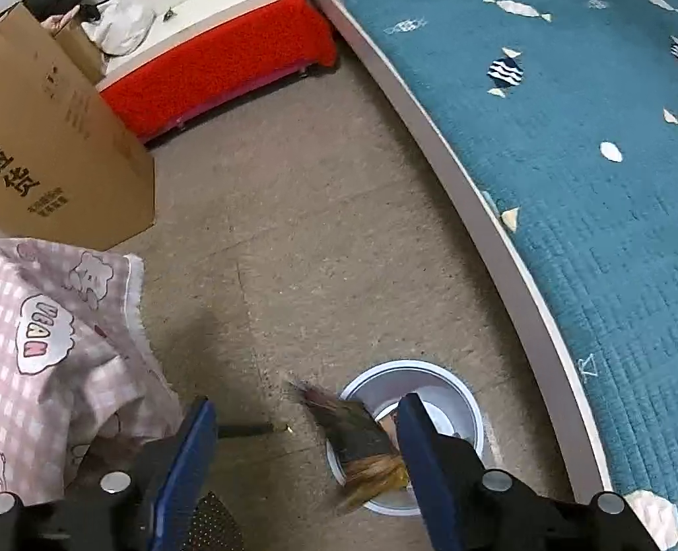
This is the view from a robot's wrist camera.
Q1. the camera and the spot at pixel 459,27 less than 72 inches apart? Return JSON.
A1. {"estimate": true}

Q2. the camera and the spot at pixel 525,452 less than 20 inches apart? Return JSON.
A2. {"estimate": false}

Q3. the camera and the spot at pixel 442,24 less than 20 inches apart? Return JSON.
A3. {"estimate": false}

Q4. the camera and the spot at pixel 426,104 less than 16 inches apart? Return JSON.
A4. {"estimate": false}

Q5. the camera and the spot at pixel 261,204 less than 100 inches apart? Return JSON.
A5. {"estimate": true}

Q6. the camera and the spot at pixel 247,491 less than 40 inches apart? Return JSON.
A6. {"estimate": true}

